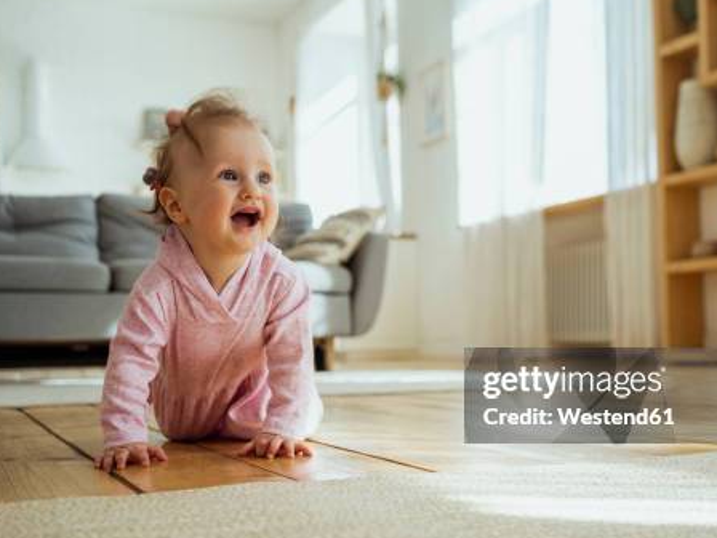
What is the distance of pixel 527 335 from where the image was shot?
172 inches

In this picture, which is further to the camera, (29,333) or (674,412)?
(29,333)

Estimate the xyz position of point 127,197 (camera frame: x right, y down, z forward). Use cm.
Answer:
(-104, -32, 406)

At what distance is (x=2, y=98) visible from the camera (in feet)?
24.3

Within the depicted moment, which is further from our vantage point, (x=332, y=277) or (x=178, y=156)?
(x=332, y=277)

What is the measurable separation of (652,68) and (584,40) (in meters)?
0.65

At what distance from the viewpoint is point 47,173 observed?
24.6 ft

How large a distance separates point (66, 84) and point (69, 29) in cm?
47

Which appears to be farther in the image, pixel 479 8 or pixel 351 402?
pixel 479 8

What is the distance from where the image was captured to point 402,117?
5809 mm

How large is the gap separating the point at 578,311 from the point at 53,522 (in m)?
3.86

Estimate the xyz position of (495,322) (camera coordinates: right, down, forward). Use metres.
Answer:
(0.70, 0.28, 4.58)

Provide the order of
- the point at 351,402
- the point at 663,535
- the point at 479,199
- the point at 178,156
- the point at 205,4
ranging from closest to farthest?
the point at 663,535 < the point at 178,156 < the point at 351,402 < the point at 479,199 < the point at 205,4

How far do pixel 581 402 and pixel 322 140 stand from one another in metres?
6.22

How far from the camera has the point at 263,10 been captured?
786cm

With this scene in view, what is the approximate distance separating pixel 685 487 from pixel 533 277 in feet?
11.9

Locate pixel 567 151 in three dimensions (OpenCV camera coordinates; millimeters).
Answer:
(1051, -591, 4493)

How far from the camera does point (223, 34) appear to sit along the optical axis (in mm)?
8108

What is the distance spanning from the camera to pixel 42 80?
7.42 metres

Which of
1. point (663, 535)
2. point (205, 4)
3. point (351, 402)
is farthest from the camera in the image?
point (205, 4)

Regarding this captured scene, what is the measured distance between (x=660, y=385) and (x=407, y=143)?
4.61 metres

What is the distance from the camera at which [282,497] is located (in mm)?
772

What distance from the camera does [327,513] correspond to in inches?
27.4
